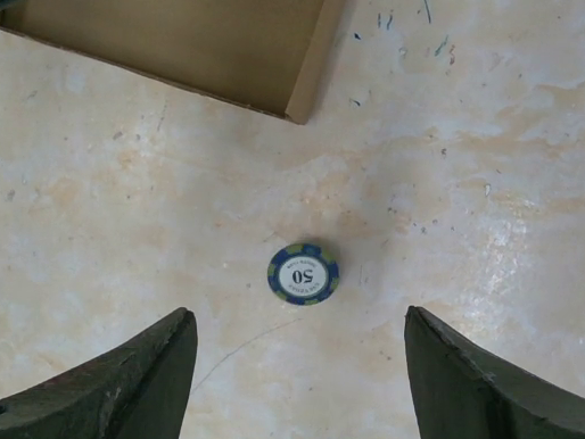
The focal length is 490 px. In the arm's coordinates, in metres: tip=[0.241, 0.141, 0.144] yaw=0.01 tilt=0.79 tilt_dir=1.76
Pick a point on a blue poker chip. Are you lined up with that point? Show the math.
Blue poker chip: pixel (304, 268)
Going straight down, the gripper lands at: (345, 263)
Gap right in the picture ≈ -0.022 m
Gap up in the picture ≈ -0.003 m
Picture right, in the arm's axes = (cos(yaw), sin(yaw)) = (cos(0.01), sin(0.01)) = (1.000, 0.010)
Picture up, in the arm's axes = (-sin(yaw), cos(yaw)) = (-0.010, 1.000)
Move = gap right · picture right + gap up · picture up = -0.022 · (1.000, 0.010) + (-0.003) · (-0.010, 1.000) = (-0.022, -0.003) m
New position = tip + move = (0.241, 0.141) + (-0.022, -0.003) = (0.219, 0.138) m
Length of the move = √((-0.022)² + (-0.003)²) = 0.022 m
Lined up (within 0.02 m)? 0.022 ≥ 0.02, so no
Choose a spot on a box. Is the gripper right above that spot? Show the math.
Box: pixel (223, 34)
Going straight down, the gripper lands at: (345, 263)
Gap right in the picture ≈ -0.068 m
Gap up in the picture ≈ 0.126 m
Picture right, in the arm's axes = (cos(yaw), sin(yaw)) = (cos(0.01), sin(0.01)) = (1.000, 0.010)
Picture up, in the arm's axes = (-sin(yaw), cos(yaw)) = (-0.010, 1.000)
Move = gap right · picture right + gap up · picture up = -0.068 · (1.000, 0.010) + 0.126 · (-0.010, 1.000) = (-0.069, 0.125) m
New position = tip + move = (0.241, 0.141) + (-0.069, 0.125) = (0.172, 0.266) m
Length of the move = √((-0.069)² + 0.125²) = 0.143 m
Lined up (within 0.02 m)? 0.143 ≥ 0.02, so no
